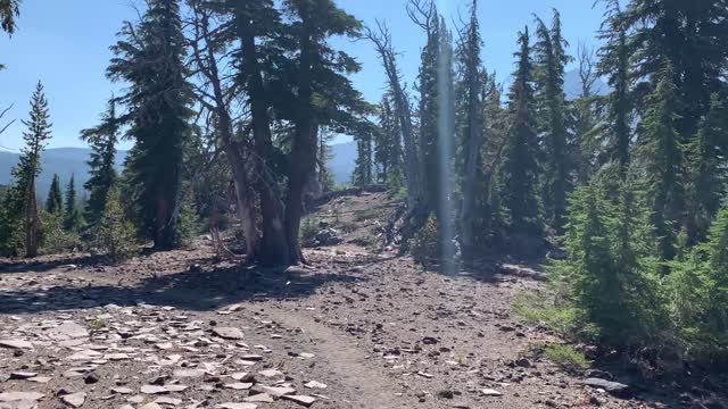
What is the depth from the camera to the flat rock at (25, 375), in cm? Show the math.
Edges: (9, 374), (37, 374)
Real span parallel to the image plane ≈ 33.4 cm
Span in pixels = 37 − 9 = 28 px
Focal length ≈ 590 px
Distance = focal length × real span ÷ span in pixels = 590 × 33.4 ÷ 28 = 703.8 cm
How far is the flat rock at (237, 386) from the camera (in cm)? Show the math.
Edges: (224, 385), (252, 385)
Real span parallel to the image plane ≈ 33.8 cm
Span in pixels = 252 − 224 = 28 px
Distance = focal length × real span ÷ span in pixels = 590 × 33.8 ÷ 28 = 712.2 cm
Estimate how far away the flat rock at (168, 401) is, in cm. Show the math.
Edges: (155, 399), (182, 402)
Real span parallel to the image plane ≈ 29.8 cm
Span in pixels = √((182 − 155)² + (402 − 399)²) = 27 px
Distance = focal length × real span ÷ span in pixels = 590 × 29.8 ÷ 27 = 651.2 cm
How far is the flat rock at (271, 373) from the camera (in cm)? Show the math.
Edges: (258, 372), (282, 373)
Real span parallel to the image plane ≈ 32.1 cm
Span in pixels = √((282 − 258)² + (373 − 372)²) = 24 px
Distance = focal length × real span ÷ span in pixels = 590 × 32.1 ÷ 24 = 789.1 cm
